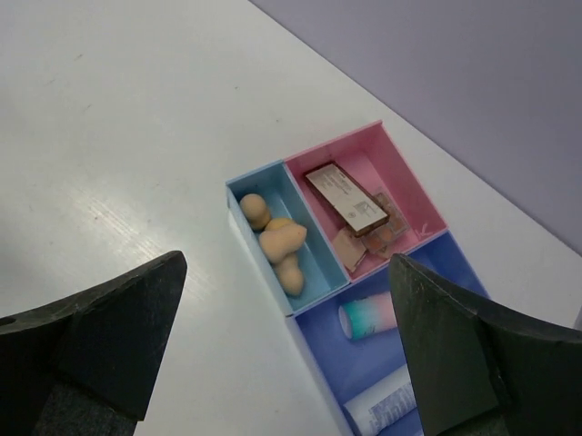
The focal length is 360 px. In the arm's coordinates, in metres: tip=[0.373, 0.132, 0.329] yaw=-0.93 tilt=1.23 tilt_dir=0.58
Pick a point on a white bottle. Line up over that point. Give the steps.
White bottle: at (386, 400)
Going straight down, the gripper lands at: (251, 318)
Offset right in the image ≈ 0.152 m
Offset up in the image ≈ -0.089 m
Image right, in the arm's axes = (cos(yaw), sin(yaw)) = (cos(-0.93), sin(-0.93)) = (0.598, -0.802)
Image up, in the arm's axes = (-sin(yaw), cos(yaw)) = (0.802, 0.598)
Move = offset right × image right + offset up × image up = 0.152 × (0.598, -0.802) + (-0.089) × (0.802, 0.598) = (0.020, -0.175) m
Goal = tip + move = (0.373, 0.132) + (0.020, -0.175) = (0.393, -0.043) m
Length of the move = √(0.020² + (-0.175)²) = 0.176 m
Already lined up (within 0.02 m)? 0.176 ≥ 0.02, so no
